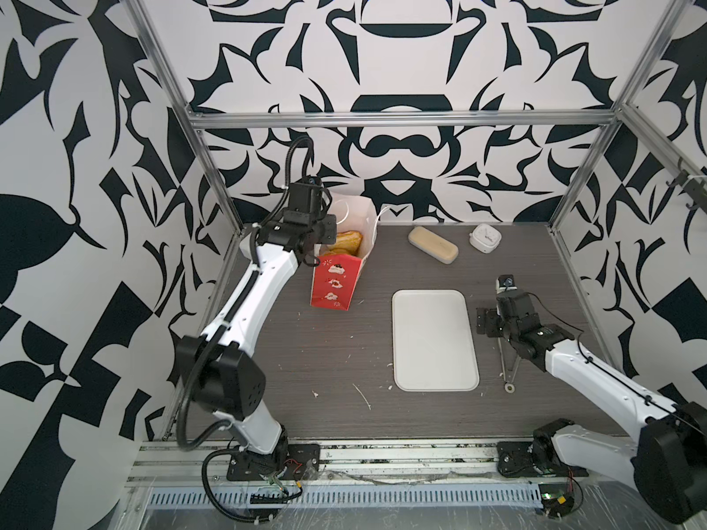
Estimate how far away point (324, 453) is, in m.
0.763
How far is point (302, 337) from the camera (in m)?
0.965
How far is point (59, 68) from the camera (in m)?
0.585
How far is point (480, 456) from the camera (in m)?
0.765
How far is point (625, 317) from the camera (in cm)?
92.2
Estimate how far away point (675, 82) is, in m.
0.787
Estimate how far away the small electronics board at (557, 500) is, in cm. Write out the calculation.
Opposite edges: (540, 500), (574, 500)
Real size ≈ 6.9 cm
Apparent size = 574 − 540 = 34 px
Focal length ≈ 340 px
Depth = focal length × real size ÷ apparent size = 340 × 6.9 ÷ 34 = 69.0 cm
